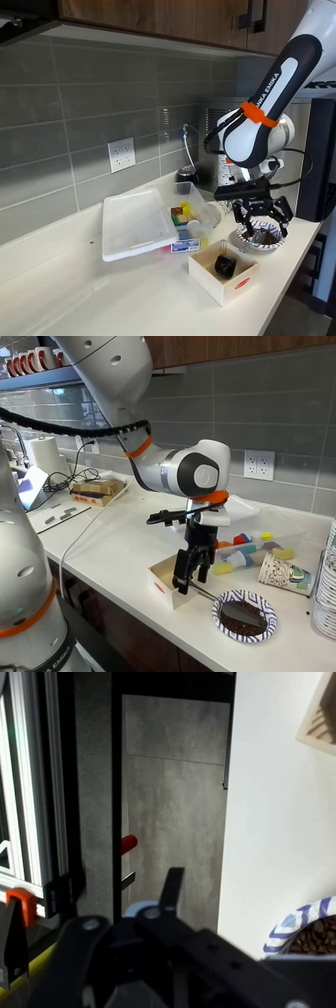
<question>please estimate depth for the surface at [216, 832]
1: 131.5 centimeters
2: 220.0 centimeters</question>
<answer>1: 131.5 centimeters</answer>
<question>Need to know the nearer one: the surface at [60, 947] or the surface at [240, 763].
1: the surface at [60, 947]
2: the surface at [240, 763]</question>
<answer>1: the surface at [60, 947]</answer>
<question>What's the spatial distance between the surface at [240, 763] and the surface at [216, 832]?
1: 50.0 centimeters
2: 34.2 centimeters
3: 73.2 centimeters
4: 106.9 centimeters</question>
<answer>4: 106.9 centimeters</answer>
